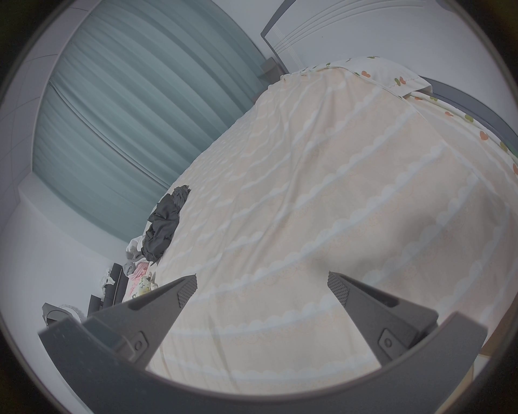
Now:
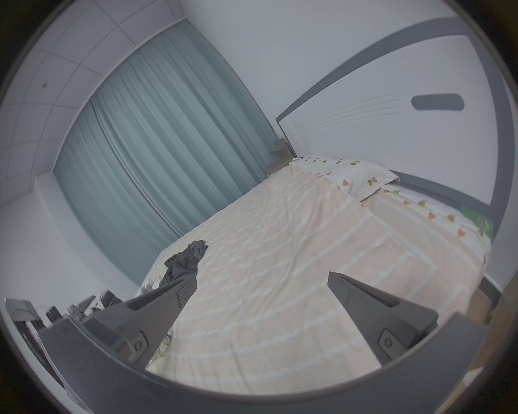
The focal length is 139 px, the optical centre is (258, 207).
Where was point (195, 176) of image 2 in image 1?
[171, 118]
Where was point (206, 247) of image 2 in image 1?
[189, 191]
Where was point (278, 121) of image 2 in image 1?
[264, 36]
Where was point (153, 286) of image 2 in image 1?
[137, 248]
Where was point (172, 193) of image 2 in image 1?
[150, 143]
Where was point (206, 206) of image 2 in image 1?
[192, 151]
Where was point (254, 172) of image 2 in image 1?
[240, 103]
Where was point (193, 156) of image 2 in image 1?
[165, 95]
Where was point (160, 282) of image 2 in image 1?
[143, 242]
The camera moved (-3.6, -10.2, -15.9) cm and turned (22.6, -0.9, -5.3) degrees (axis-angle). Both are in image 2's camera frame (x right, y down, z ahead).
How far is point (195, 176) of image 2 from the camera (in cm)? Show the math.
Same point in image 1: (171, 118)
Lens distortion: too large to triangulate
Depth by eye ≈ 153.2 cm
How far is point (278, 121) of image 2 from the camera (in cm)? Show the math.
Same point in image 1: (264, 36)
Lens distortion: too large to triangulate
Depth by eye ≈ 117.6 cm
